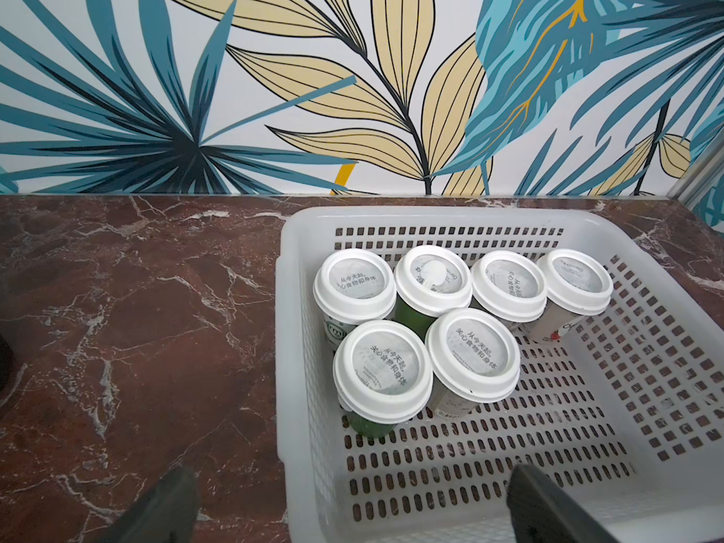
State the lateral offset of the yogurt cup near (x=473, y=348) with respect to the gripper tips. Reply in plain English. -> The lateral offset of the yogurt cup near (x=473, y=348) from the gripper fingertips is 98 mm right.
What lateral offset do the fingertips have to make up to be aligned with the pale grey-white perforated plastic basket near (x=641, y=411)? Reply in plain English. -> The side-to-side move that centers the gripper on the pale grey-white perforated plastic basket near (x=641, y=411) is 265 mm right.
Where along the depth axis is the yogurt cup near (x=473, y=348), counting from the camera? Reply in plain English. -> The estimated depth of the yogurt cup near (x=473, y=348) from the camera is 283 mm.
Report the distance the pale grey-white perforated plastic basket near (x=641, y=411) lies ahead of the fingertips along the gripper's heading. Reply in plain English. -> Along where the gripper points, the separation between its tips and the pale grey-white perforated plastic basket near (x=641, y=411) is 174 mm.
